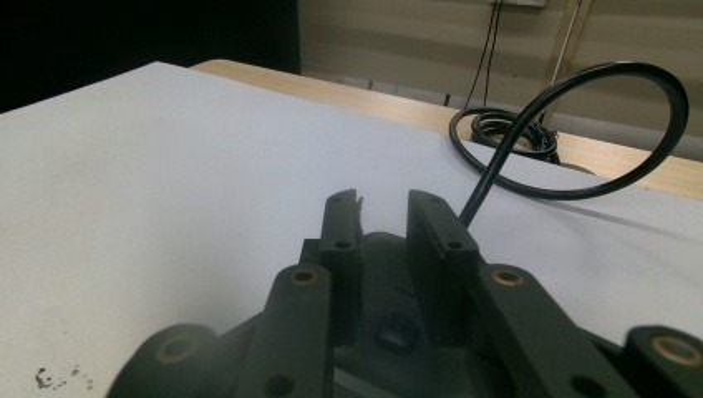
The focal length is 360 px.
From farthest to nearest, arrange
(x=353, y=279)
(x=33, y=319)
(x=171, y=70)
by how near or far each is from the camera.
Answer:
(x=171, y=70) > (x=33, y=319) > (x=353, y=279)

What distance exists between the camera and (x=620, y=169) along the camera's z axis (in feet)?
1.02

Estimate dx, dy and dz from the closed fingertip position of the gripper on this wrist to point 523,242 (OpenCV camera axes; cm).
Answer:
(9.7, 2.1, 10.7)

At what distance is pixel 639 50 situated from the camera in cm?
108.4

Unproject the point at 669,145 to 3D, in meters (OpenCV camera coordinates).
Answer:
(0.180, -0.030, 0.202)

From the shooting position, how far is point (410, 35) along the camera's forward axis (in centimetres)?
138.5

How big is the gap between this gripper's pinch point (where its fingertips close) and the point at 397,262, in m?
0.02

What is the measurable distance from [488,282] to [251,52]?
1.15 metres

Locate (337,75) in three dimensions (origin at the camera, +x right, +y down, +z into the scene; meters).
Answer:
(-0.061, -0.561, 1.643)

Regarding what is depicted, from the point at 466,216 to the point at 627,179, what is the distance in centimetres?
11.6

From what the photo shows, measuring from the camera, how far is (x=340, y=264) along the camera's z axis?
0.08 m

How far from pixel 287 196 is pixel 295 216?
0.02 meters

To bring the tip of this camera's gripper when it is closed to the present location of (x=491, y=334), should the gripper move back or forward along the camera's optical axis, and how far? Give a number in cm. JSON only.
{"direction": "back", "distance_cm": 5.0}

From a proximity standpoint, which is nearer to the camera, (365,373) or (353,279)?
(353,279)

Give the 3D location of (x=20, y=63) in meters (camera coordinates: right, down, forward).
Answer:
(-0.577, -0.236, 0.628)

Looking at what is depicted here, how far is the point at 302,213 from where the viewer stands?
0.25 metres

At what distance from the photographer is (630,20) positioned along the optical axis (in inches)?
41.64

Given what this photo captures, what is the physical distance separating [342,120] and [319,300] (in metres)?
0.30

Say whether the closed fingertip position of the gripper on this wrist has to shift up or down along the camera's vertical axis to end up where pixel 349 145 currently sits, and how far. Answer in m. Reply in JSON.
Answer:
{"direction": "up", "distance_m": 0.053}

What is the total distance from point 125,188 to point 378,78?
4.590 ft

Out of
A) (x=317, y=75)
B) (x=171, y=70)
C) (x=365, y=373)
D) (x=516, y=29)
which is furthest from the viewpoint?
(x=317, y=75)

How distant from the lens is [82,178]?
0.29 meters

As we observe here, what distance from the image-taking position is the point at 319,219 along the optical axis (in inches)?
9.51

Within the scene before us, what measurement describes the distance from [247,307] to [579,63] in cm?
137.0

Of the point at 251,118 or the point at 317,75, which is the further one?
the point at 317,75

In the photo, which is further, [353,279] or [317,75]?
[317,75]

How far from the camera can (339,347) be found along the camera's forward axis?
0.364 feet
